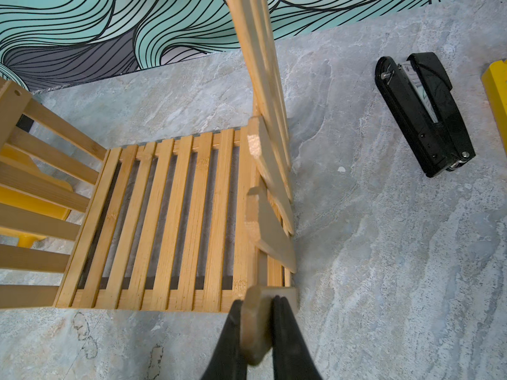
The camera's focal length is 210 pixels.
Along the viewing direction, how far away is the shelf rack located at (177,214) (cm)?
approximately 25.9cm
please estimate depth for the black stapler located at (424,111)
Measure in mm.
approximately 234mm
